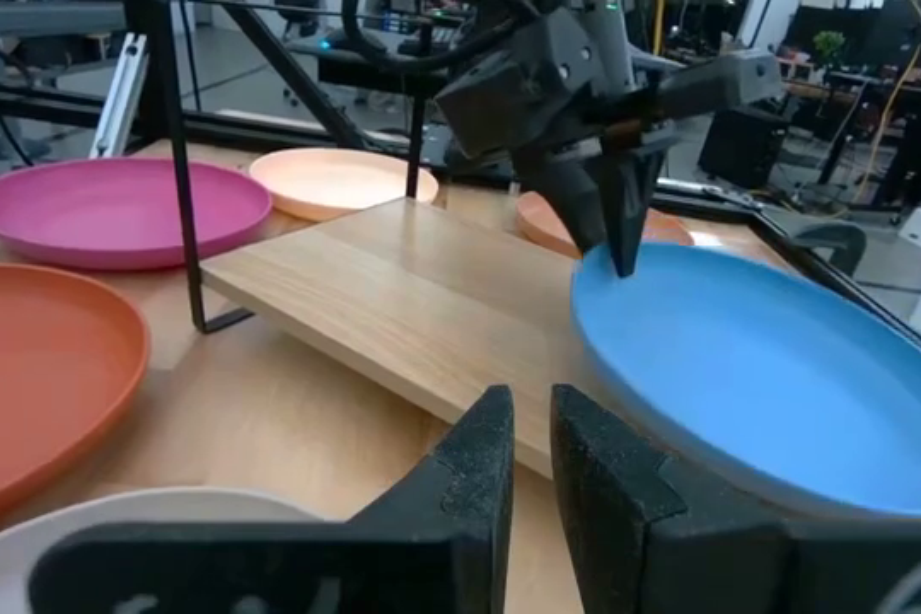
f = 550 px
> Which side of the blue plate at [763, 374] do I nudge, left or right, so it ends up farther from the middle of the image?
left
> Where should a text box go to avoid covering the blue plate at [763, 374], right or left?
left
